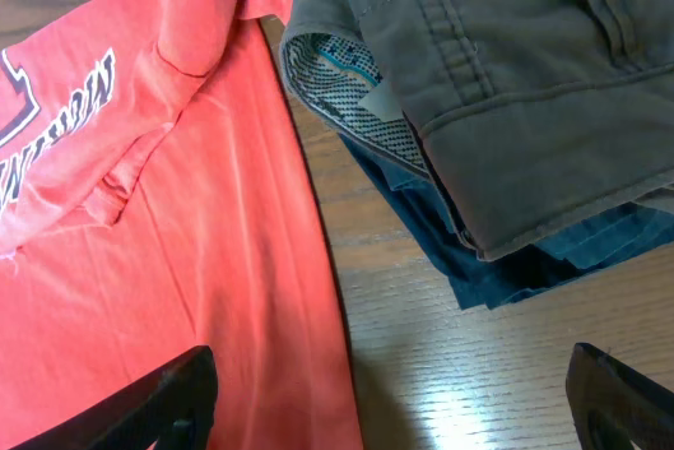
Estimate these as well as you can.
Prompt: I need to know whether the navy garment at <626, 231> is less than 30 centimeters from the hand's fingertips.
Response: yes

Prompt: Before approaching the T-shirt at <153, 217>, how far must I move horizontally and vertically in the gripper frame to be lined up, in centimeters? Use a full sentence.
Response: The sideways and vertical offset from the gripper's axis to the T-shirt at <153, 217> is 16.0 centimeters left and 3.8 centimeters down.

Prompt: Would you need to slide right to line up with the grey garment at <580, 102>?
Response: yes

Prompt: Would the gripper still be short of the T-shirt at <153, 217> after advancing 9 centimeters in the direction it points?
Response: yes

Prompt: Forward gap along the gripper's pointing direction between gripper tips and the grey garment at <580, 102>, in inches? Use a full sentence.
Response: Along the tool axis, the grey garment at <580, 102> sits beyond the tool tip by 1.5 inches.

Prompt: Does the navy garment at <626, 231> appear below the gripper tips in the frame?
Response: No.

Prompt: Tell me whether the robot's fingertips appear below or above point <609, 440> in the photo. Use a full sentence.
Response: The robot's fingertips appear above point <609, 440> in the photo.

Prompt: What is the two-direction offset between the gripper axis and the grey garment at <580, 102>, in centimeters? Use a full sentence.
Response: The sideways and vertical offset from the gripper's axis to the grey garment at <580, 102> is 5.0 centimeters right and 5.6 centimeters up.

